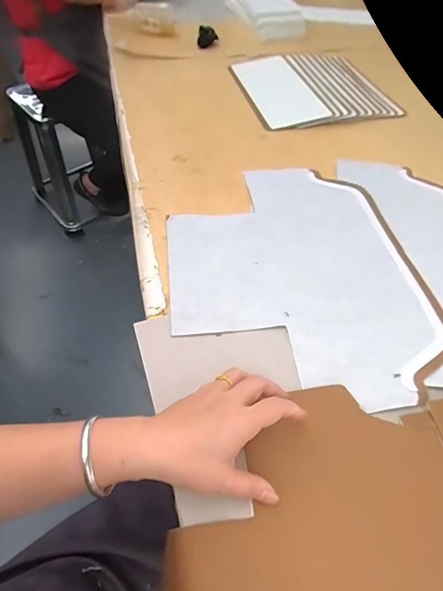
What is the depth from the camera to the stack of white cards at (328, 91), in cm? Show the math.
Edges: (231, 66), (405, 113)
Actual span parallel to the image plane ≈ 37.9 cm
Span in the image = √((405 − 231)² + (113 − 66)²) = 180 px
Focal length ≈ 390 px
Depth = focal length × actual span / span in the image = 390 × 37.9 / 180 = 82.1 cm
